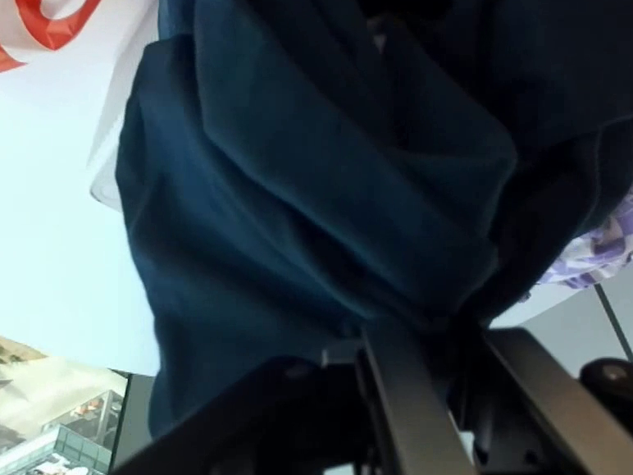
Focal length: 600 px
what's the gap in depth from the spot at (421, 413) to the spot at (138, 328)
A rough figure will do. 658 millimetres
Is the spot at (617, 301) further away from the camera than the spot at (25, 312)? Yes
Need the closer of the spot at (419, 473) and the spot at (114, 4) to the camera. The spot at (419, 473)
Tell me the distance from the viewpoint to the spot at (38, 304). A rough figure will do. 719 millimetres
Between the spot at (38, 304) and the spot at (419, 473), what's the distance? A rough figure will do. 728 millimetres
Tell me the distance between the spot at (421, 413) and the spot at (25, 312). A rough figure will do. 737 millimetres
